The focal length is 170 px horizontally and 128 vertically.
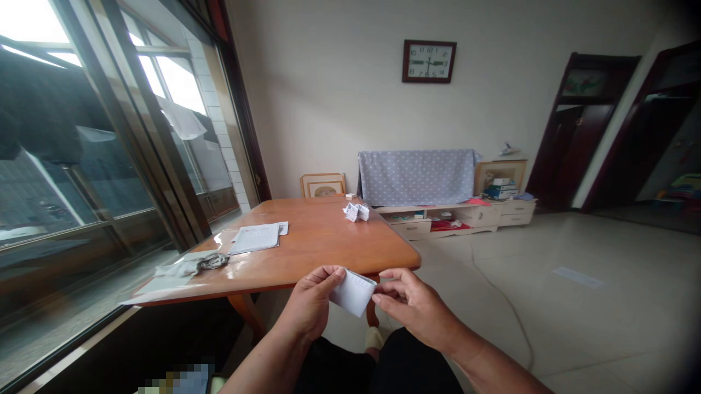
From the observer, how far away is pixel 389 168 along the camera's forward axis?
72.19 inches

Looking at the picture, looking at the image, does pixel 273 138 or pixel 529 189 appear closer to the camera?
pixel 273 138

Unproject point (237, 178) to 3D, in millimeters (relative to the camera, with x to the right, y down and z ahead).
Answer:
(-1160, -315, 1761)

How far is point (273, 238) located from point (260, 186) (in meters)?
1.208

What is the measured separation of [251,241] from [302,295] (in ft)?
1.789

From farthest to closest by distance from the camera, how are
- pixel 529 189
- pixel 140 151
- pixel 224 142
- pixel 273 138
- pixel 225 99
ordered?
pixel 529 189
pixel 273 138
pixel 224 142
pixel 225 99
pixel 140 151

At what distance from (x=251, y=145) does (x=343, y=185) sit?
1.020 meters

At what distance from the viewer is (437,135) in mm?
2044

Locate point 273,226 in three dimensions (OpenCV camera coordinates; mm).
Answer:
(-374, 157, 835)

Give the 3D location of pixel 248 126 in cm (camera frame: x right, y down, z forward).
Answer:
(-86.7, -83.7, 145.8)

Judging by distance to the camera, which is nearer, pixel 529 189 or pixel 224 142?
pixel 224 142

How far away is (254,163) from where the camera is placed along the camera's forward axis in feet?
5.212

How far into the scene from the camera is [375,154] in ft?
5.756

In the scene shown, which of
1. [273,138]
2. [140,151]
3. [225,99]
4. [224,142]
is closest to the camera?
[140,151]

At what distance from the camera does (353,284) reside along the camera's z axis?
0.293m

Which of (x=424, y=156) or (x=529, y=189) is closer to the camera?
(x=424, y=156)

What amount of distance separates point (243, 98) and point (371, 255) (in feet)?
6.088

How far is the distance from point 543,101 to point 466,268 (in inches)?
102.67

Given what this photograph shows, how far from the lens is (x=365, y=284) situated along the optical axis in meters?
0.285

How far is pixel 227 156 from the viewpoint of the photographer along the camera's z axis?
1.662 meters

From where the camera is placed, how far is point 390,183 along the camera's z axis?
1.902 m

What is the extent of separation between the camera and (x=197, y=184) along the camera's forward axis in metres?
3.133

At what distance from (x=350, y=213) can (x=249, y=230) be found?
48.5 cm
